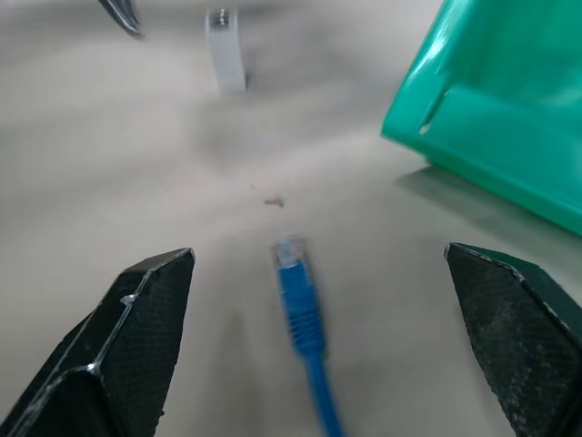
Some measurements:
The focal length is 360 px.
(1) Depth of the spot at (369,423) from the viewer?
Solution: Approximately 10 cm.
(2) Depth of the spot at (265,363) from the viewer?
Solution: Approximately 11 cm.
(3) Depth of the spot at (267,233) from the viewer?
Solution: Approximately 14 cm.
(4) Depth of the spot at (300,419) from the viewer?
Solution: Approximately 10 cm.
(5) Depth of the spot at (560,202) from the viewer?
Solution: Approximately 12 cm.
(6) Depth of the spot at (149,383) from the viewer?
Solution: Approximately 7 cm.
